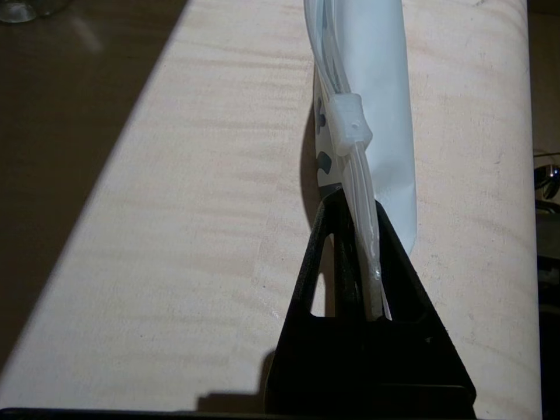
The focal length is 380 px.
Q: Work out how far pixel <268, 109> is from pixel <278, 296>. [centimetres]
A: It's about 9.3 cm.
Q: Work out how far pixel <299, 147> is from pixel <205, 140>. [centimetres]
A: It's about 4.5 cm.
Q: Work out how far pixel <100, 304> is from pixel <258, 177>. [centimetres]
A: It's about 8.3 cm.
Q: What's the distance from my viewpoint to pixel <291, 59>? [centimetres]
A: Estimated at 20.5 cm.
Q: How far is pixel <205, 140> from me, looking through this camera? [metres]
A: Around 0.186 m.
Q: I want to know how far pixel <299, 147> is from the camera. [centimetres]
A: The depth is 18.2 cm.
